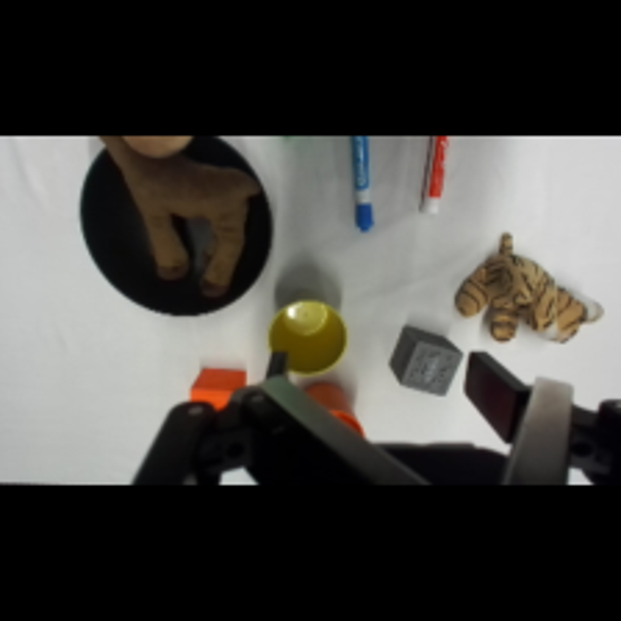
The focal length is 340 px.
After applying np.flipud to the image, which would appear higher, the grey cube near 425,361 or the brown toy near 187,209? -> the grey cube
If the brown toy near 187,209 were shoved straight toward the grey cube near 425,361, which way would it slide in the camera's view, right or left? -> right
If you slide a card upward over the picture from the bottom, which of the brown toy near 187,209 or the grey cube near 425,361 disappears later? -> the brown toy
Which side of the image is free of the grey cube near 425,361, left or right? -> left
If the brown toy near 187,209 were moved to the other side of the yellow cup near 309,336, which way would it travel in the picture, right or left? -> right
